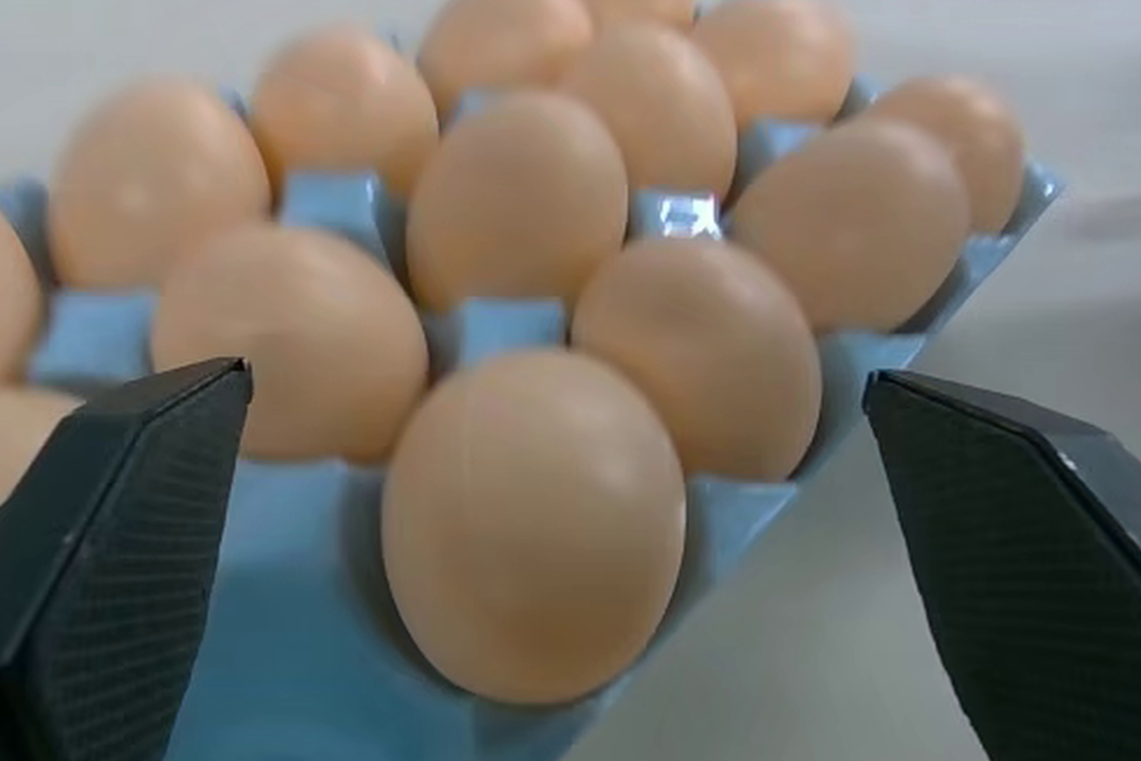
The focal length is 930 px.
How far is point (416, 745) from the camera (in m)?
0.114
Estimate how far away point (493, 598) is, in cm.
10.7
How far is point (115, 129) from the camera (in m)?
0.163
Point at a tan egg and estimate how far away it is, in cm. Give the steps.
Position in the image: (535, 479)
Opposite edges: (383, 527), (684, 527)
Size in pixels = 684 − 383 = 301 px
True size ≈ 3.8 cm
Depth = focal length × true size / size in pixels = 930 × 3.8 / 301 = 11.7 cm
